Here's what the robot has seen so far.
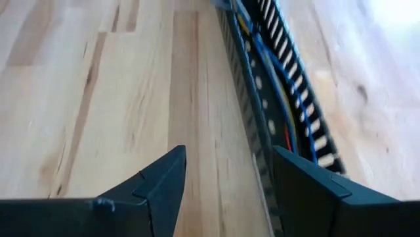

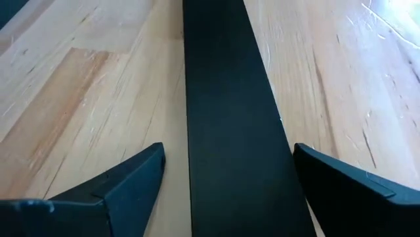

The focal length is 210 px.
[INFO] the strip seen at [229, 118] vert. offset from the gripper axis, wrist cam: Up 19 mm
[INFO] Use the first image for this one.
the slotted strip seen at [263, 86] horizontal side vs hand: Right
